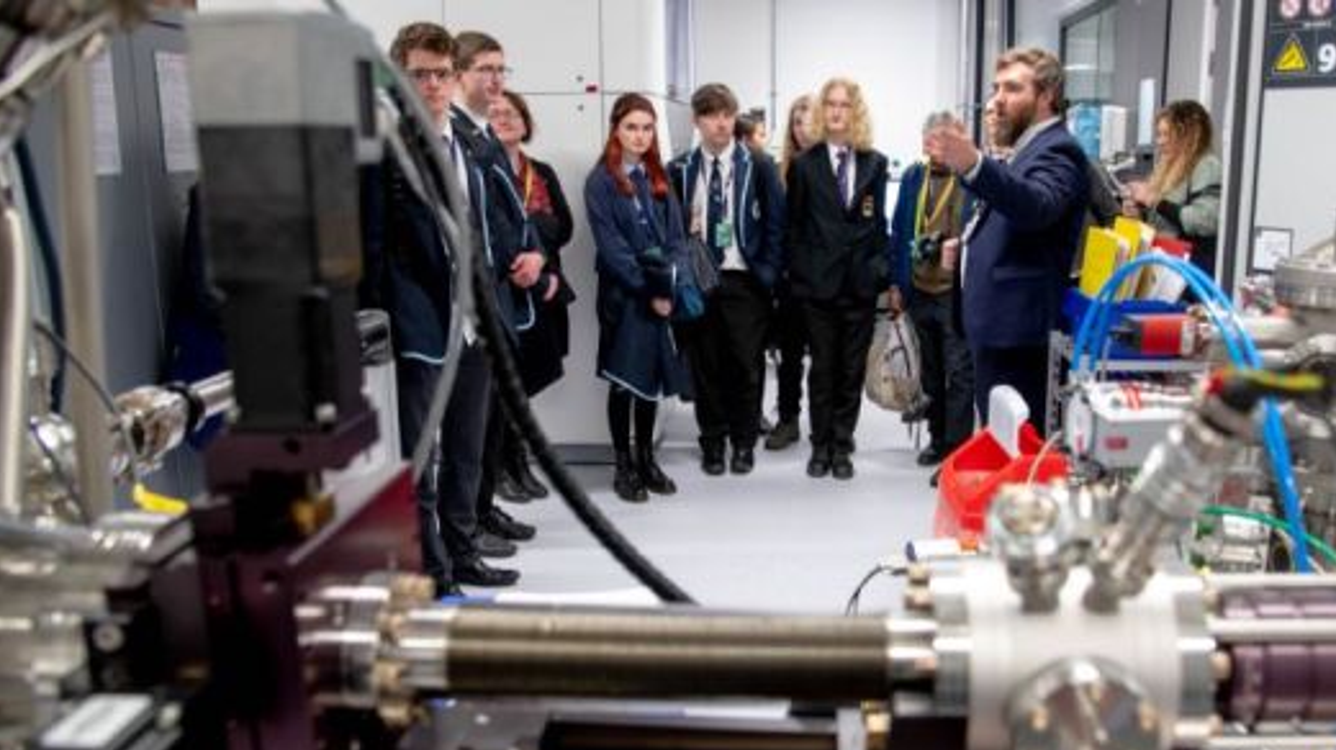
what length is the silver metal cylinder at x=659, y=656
close to 0.44 meters
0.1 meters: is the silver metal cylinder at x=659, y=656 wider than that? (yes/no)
No.
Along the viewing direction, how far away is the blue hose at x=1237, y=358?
1.81 meters or so.
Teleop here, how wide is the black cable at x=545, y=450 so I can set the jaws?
That'd be about 0.02 meters.
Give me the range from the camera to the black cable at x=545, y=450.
1.61 meters or so.
